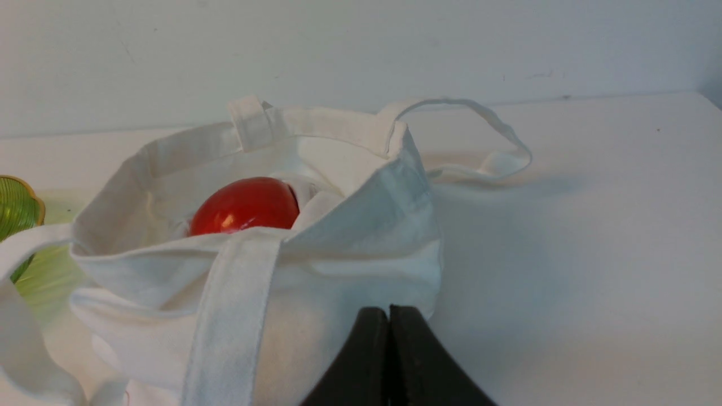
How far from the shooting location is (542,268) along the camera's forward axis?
35.7 centimetres

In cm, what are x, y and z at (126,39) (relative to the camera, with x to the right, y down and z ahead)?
(-23.4, -17.0, 51.4)

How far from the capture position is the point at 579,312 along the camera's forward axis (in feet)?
1.06

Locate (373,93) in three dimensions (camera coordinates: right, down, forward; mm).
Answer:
(15, -127, 562)

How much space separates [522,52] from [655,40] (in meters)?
0.14

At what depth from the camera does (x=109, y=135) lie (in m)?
0.57

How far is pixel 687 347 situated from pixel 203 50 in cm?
48.2

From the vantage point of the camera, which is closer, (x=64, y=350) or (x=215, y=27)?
(x=64, y=350)

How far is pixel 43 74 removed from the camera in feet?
1.76

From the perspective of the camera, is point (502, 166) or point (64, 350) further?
point (502, 166)

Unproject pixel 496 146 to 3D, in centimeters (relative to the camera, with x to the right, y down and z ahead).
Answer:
(13.4, -6.1, 50.0)

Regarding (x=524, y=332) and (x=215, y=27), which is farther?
(x=215, y=27)

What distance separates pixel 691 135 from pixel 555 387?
0.50m

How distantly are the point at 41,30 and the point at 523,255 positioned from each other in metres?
0.50

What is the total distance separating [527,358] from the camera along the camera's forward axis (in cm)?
29.5

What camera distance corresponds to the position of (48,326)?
1.136ft

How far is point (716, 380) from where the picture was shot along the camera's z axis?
0.915 feet

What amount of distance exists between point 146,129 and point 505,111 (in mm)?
401

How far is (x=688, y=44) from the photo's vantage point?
1.753 feet

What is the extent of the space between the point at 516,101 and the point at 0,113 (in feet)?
1.88

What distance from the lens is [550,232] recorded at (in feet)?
1.27
